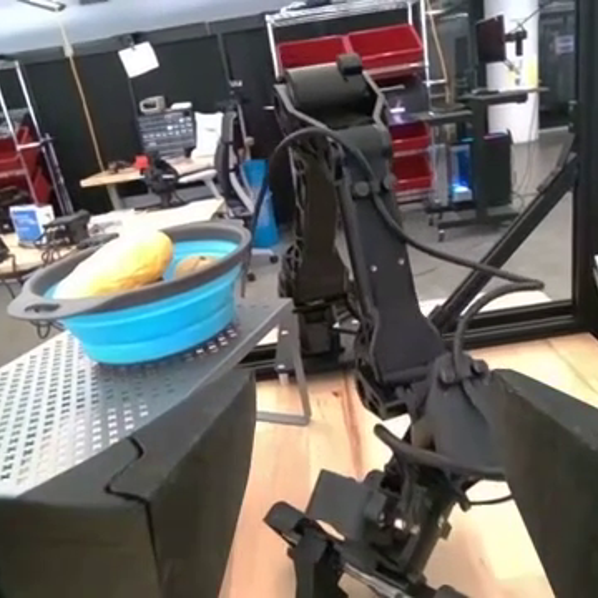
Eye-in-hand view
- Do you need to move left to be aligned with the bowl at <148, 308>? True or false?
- True
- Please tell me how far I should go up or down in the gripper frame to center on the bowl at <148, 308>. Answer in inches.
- 3.5 in down
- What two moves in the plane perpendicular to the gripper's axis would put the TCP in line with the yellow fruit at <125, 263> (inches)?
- 7.2 in left, 2.7 in down
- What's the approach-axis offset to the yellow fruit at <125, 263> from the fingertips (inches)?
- Roughly 13.6 in
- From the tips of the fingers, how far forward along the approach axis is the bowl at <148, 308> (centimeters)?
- Roughly 28.9 cm
